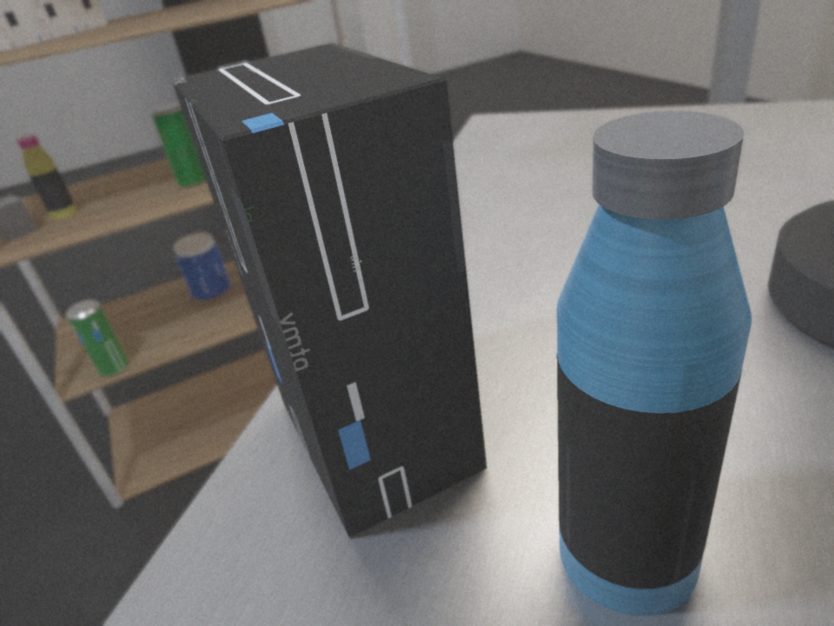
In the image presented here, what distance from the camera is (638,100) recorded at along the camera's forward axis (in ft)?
9.131

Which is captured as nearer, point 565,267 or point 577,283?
point 577,283

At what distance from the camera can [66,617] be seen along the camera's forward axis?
3.287ft

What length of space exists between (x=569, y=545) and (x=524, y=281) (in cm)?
19.4

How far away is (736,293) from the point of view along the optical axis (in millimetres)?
138

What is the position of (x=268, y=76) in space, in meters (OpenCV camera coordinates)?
(-0.048, -0.077, 0.198)

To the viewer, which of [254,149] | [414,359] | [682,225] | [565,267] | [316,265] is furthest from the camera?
[565,267]

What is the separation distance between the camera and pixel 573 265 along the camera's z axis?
0.154 meters

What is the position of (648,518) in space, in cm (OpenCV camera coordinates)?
(6.3, 5.6, 16.7)

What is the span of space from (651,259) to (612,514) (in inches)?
3.09

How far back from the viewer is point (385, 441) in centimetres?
21.7

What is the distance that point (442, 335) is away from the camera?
8.14 inches

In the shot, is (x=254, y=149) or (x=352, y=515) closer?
(x=254, y=149)

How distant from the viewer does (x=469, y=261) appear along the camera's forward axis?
395 mm

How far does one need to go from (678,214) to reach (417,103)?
76 millimetres

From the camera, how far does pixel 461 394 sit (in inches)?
8.82

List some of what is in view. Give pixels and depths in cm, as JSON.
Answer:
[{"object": "box", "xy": [350, 263], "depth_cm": 17.8}]

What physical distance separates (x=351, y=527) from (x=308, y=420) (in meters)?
0.051
